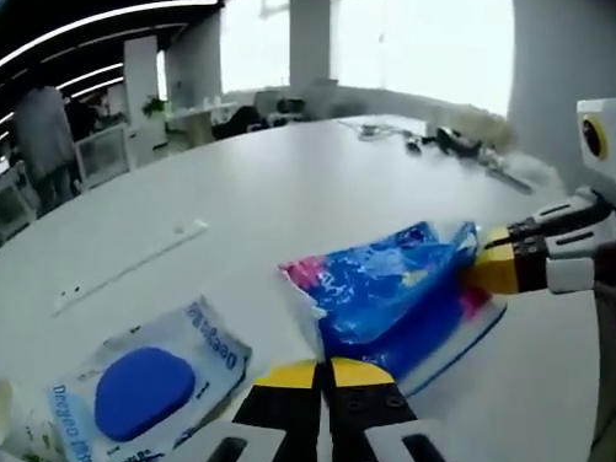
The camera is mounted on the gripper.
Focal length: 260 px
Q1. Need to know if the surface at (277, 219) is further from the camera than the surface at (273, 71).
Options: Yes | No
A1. No

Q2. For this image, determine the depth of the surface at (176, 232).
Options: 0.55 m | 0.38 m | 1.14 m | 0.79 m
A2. 0.38 m

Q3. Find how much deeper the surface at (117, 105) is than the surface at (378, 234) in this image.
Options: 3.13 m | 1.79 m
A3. 3.13 m

